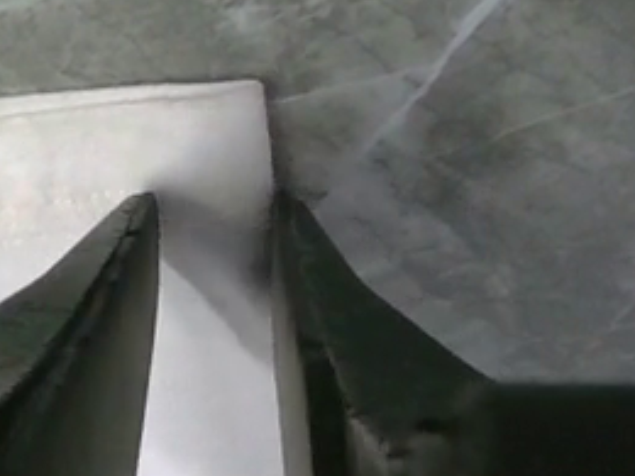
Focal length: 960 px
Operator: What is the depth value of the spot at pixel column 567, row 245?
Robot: Roughly 0.149 meters.
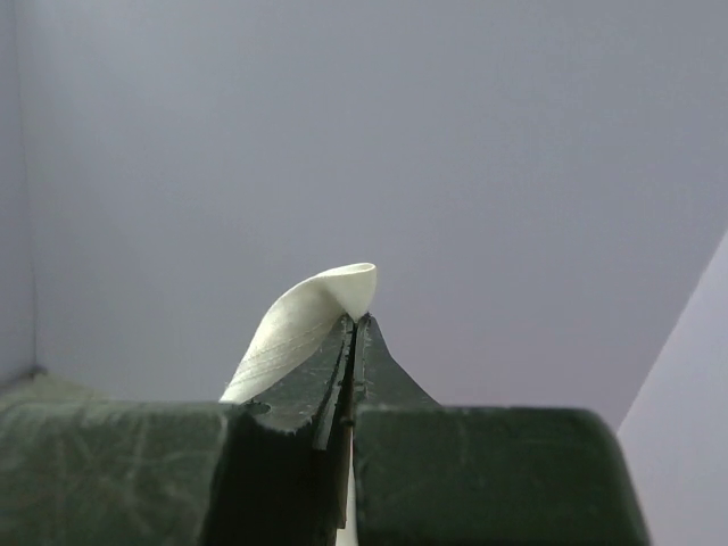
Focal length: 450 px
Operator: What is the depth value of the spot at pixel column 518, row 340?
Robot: Roughly 0.708 meters.
